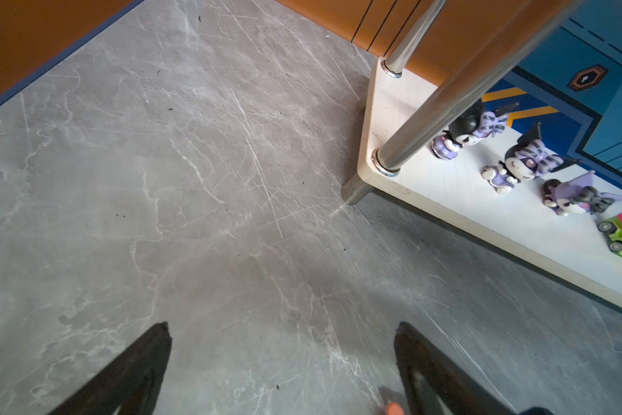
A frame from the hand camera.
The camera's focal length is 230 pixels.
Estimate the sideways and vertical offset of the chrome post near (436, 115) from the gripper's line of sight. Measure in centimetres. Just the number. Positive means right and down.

(11.1, -6.6)

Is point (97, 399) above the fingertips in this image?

no

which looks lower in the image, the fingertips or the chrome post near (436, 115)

the fingertips

